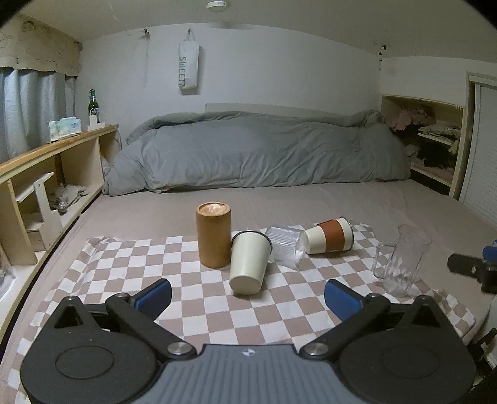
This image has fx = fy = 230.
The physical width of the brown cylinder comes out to 7 cm.
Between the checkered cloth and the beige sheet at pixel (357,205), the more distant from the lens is the beige sheet.
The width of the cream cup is 7 cm.
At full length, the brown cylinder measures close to 13 cm.
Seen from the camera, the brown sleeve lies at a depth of 48 cm.
